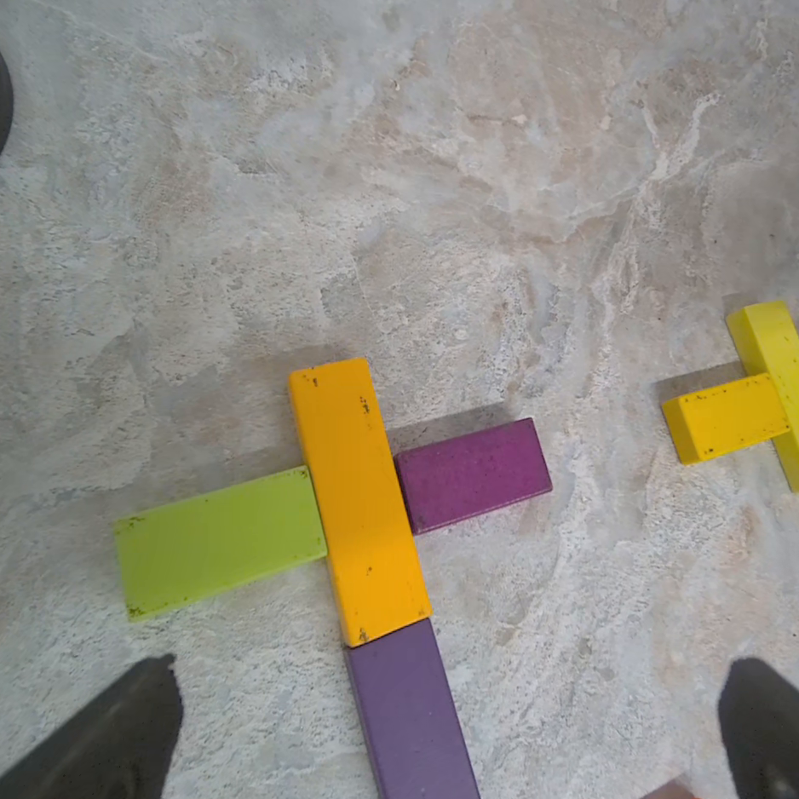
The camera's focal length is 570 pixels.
[INFO] the purple block at (x=474, y=476) depth from viewpoint: 21 centimetres
